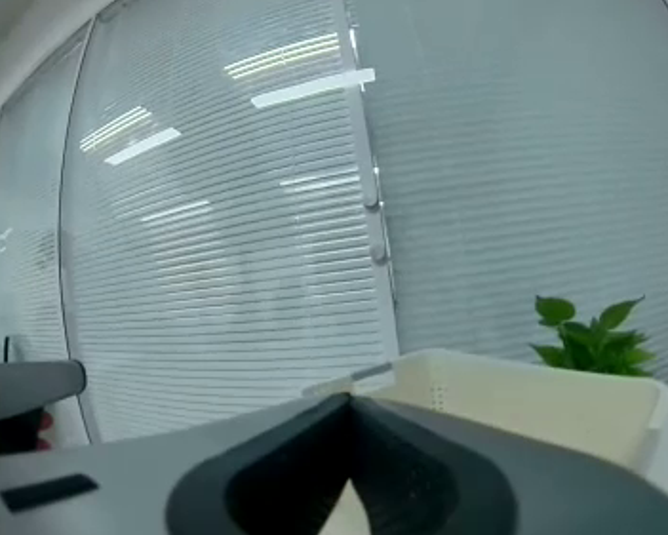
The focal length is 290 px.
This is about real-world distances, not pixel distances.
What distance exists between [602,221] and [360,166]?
0.541 m

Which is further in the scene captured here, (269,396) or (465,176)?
(269,396)

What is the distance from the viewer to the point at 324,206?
0.604m

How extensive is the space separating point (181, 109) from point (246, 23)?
12.20 inches

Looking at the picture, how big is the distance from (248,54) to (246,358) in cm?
78.2

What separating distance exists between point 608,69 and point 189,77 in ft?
3.709

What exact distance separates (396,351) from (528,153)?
1.643ft

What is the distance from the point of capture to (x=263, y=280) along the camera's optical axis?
2.090ft

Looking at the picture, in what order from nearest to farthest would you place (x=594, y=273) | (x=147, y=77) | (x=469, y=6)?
(x=594, y=273) → (x=469, y=6) → (x=147, y=77)

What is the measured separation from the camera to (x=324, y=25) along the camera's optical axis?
0.609 metres

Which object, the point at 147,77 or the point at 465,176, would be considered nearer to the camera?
the point at 465,176

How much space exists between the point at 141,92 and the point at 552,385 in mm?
1215

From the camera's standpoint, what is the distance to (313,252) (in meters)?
0.610

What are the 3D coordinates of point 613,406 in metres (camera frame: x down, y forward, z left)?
(0.145, 0.195, -0.276)

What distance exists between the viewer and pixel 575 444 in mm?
227

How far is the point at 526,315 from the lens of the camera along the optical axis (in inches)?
19.79

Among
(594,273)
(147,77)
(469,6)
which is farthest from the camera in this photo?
(147,77)

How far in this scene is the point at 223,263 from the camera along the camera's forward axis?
0.662 metres

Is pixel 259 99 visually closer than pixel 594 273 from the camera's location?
No

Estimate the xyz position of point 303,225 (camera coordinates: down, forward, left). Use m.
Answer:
(-0.090, 0.615, 0.066)

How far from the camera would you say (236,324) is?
0.653 meters

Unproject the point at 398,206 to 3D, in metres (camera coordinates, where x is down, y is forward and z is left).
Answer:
(-0.125, 0.566, -0.131)

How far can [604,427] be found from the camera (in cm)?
19.9
